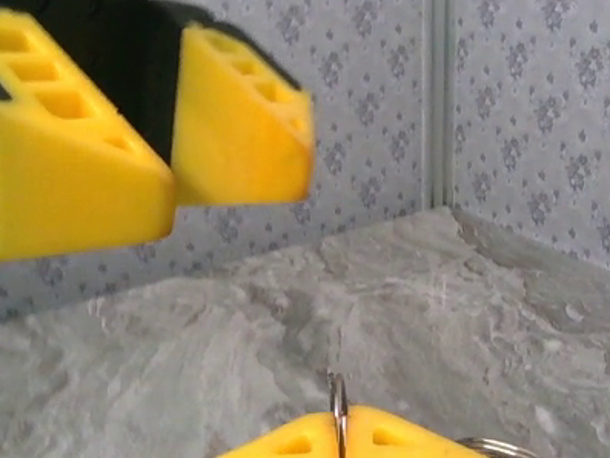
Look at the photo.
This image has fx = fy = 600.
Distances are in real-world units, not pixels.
What's the distance between the spot at pixel <277, 311> and the spot at pixel <512, 251>?
Answer:
~12.7 inches.
Compared with the spot at pixel <512, 251>, is the spot at pixel <381, 163> closer to the camera? Return a boolean.
Answer:
False
Determine the distance from the spot at pixel <381, 163> to the spot at pixel <86, 185>.
Answer:
~32.8 inches.
What's the distance from my viewpoint to the spot at pixel <154, 351>?
Answer:
~24.0 inches.
Which of the spot at pixel <277, 311> or the spot at pixel <174, 6> is the shorter distance from the camera?
Answer:
The spot at pixel <174, 6>.
